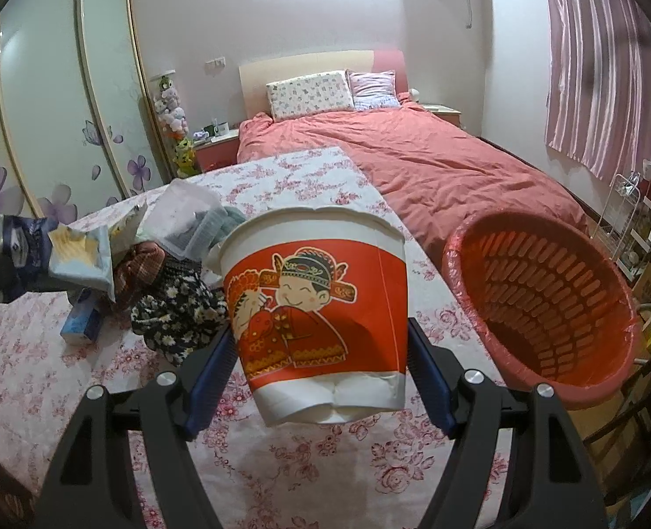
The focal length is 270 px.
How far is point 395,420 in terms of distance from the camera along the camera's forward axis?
140mm

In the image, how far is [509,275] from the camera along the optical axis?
1.165 ft

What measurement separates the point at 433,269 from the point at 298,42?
7.985ft

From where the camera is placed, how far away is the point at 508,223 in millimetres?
307

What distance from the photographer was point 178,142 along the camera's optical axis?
6.254 ft

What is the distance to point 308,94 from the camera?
1.835 metres

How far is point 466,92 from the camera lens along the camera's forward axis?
2.220 metres

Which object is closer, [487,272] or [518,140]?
[487,272]

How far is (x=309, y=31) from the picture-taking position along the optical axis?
1.668 m

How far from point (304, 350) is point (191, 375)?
39 mm

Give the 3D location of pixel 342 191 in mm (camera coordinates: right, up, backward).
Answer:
(23, 97, -352)

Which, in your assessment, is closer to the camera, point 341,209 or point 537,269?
point 341,209

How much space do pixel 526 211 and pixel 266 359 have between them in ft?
1.247

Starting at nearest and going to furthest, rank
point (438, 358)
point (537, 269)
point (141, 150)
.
point (438, 358) → point (537, 269) → point (141, 150)

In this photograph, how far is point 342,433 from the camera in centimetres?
13.8

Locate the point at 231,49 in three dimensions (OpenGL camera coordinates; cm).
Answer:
(-78.7, 181.1, -164.0)

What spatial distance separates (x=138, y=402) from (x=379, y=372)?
0.079 metres

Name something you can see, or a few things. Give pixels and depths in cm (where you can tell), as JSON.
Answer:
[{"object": "clear plastic box", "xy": [186, 221]}, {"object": "dark flowered cloth", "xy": [178, 314], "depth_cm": 16.6}, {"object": "red mesh basket", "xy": [542, 305]}, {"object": "red-and-white paper noodle cup", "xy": [317, 310], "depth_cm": 8.9}]
